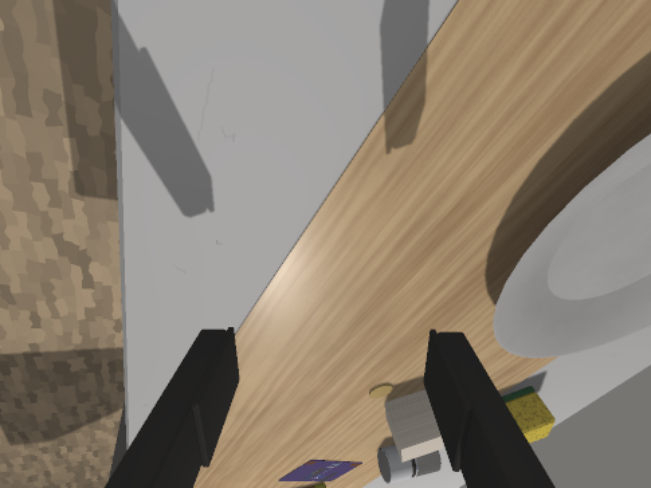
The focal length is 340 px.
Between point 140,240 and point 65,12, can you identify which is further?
point 65,12

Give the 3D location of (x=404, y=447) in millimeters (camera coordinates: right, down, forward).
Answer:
(63, 161, 269)

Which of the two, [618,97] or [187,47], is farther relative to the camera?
[618,97]

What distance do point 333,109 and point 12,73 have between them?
1.086m

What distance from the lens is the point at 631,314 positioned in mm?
261

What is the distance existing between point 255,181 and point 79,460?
2.860 m

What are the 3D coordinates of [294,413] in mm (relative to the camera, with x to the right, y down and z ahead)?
(-24, 133, 268)

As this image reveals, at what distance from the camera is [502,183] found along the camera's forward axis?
0.517 ft

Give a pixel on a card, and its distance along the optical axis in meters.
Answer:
(320,471), 0.379 meters

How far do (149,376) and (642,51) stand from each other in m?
0.273

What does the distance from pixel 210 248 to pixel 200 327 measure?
0.054m

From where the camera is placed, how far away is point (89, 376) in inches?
63.69

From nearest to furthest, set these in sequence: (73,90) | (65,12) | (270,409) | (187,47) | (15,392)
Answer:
(187,47), (270,409), (65,12), (73,90), (15,392)

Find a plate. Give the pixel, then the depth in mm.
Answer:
(596, 262), 217 mm

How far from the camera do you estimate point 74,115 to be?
0.903 m

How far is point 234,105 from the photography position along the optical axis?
0.109 metres

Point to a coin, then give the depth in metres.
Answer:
[380,390], 0.273 metres

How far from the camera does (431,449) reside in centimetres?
29.0

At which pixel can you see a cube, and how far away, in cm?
[414,425], 27.9 cm

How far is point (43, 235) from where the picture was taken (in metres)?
1.102

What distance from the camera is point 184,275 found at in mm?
150

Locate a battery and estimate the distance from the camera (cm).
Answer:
[408,468], 35.8 cm
